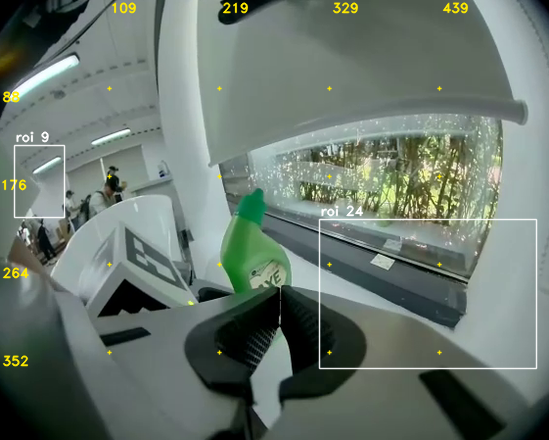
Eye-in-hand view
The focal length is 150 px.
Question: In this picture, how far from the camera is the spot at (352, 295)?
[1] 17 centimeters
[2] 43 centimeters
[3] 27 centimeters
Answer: 3

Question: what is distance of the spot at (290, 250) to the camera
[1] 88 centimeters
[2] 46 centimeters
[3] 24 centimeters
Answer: 2

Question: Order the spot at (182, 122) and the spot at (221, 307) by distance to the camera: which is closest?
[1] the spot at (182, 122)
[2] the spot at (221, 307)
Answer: 2

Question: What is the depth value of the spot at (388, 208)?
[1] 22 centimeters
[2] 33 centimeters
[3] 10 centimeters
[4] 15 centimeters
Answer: 2

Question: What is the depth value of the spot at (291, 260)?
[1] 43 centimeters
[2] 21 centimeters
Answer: 1

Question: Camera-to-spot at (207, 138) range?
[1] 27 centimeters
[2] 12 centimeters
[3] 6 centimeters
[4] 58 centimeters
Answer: 4

